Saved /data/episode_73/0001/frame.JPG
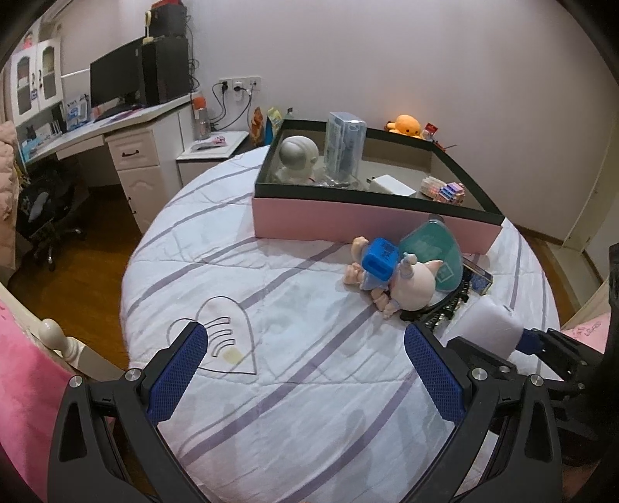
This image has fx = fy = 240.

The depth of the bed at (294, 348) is 5.9 inches.
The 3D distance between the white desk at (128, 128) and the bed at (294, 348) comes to 45.1 inches.
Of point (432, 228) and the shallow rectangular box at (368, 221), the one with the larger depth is the shallow rectangular box at (368, 221).
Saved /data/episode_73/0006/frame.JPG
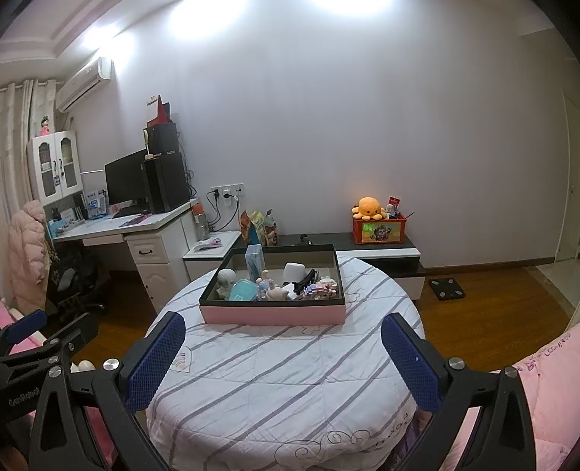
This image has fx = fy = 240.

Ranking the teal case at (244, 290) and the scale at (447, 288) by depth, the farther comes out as the scale.
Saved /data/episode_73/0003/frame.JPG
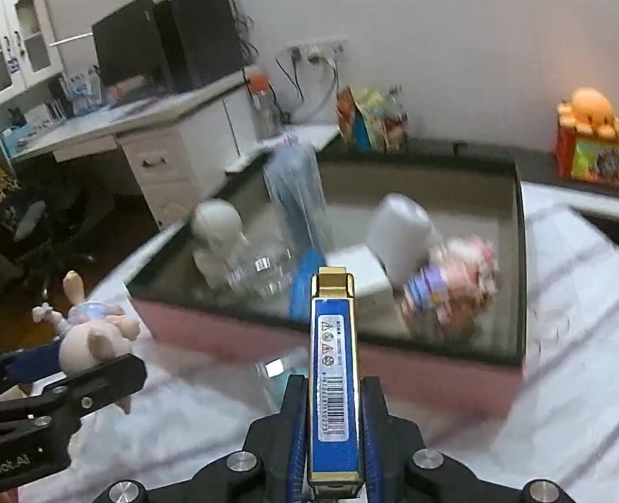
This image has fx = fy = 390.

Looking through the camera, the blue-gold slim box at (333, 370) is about 4.1 inches away.
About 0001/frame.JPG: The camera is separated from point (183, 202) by 10.3 inches.
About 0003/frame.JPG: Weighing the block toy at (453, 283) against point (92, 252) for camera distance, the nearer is the block toy at (453, 283).
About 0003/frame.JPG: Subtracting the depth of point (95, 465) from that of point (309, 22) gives 40.4 inches.
